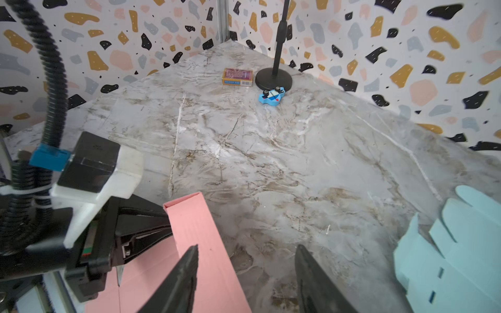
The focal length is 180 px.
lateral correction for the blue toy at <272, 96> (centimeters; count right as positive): 8
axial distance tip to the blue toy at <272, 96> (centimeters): 43
